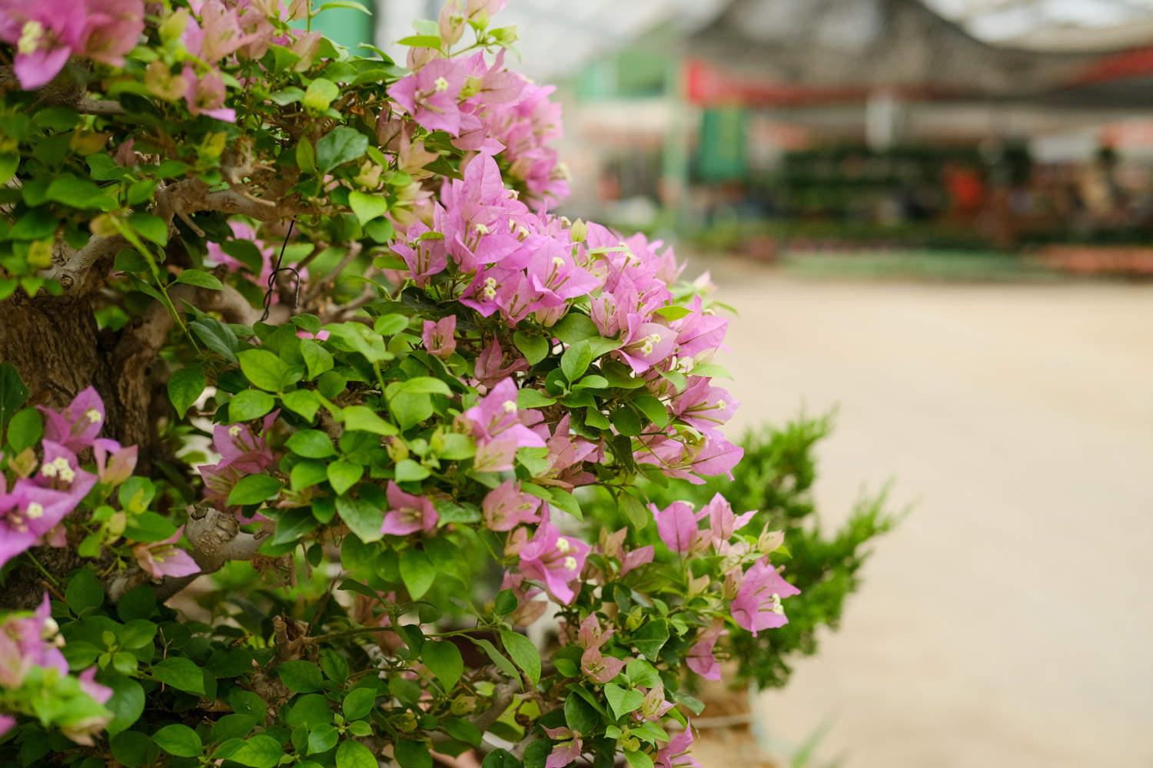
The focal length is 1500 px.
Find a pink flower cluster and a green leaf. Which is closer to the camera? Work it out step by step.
Pink flower cluster: pixel (556, 281), depth ≈ 82.1 cm
Green leaf: pixel (80, 193), depth ≈ 74.4 cm
Depths: 74.4 < 82.1
Closer to the camera: green leaf
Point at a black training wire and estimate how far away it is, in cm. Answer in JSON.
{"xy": [279, 271], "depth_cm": 99.8}
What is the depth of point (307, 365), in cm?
81.5
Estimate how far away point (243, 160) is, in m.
0.827
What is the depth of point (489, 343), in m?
0.863
